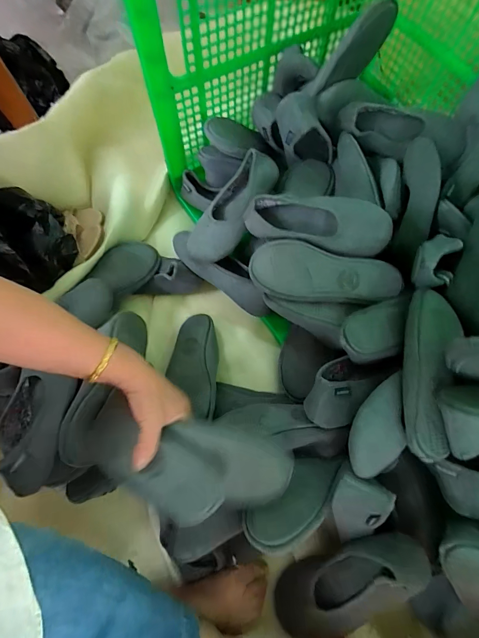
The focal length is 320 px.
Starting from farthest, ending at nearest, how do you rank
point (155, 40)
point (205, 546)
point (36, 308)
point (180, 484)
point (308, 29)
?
point (308, 29), point (155, 40), point (205, 546), point (180, 484), point (36, 308)

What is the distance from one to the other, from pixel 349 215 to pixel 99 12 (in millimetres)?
884

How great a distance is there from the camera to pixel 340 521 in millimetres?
424

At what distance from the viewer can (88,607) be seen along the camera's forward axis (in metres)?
0.294

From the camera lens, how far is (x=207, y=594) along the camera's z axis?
1.546ft

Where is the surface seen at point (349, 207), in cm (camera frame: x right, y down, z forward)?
(18.0, -18.2, 51.5)

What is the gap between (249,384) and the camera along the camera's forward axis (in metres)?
0.609

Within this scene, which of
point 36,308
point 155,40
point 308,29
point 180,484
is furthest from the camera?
point 308,29

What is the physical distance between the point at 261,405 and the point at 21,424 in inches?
15.02

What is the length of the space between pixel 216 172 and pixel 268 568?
0.734 m

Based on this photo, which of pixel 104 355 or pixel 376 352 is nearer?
pixel 104 355

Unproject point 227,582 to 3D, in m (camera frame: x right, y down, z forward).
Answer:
(-0.019, 0.403, 0.481)

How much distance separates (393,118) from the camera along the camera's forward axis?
2.009 ft

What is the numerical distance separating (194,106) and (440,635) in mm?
957

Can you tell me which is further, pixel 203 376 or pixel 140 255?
pixel 140 255

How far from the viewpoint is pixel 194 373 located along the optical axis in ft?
1.849

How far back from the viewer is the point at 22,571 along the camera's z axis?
0.259 meters

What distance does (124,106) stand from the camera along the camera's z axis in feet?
2.416

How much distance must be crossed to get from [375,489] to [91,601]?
33.2cm

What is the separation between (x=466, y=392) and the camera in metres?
0.398

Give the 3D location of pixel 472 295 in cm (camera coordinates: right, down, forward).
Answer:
(35.7, -3.6, 48.2)

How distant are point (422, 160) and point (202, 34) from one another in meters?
0.441

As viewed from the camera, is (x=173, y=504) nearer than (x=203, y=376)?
Yes
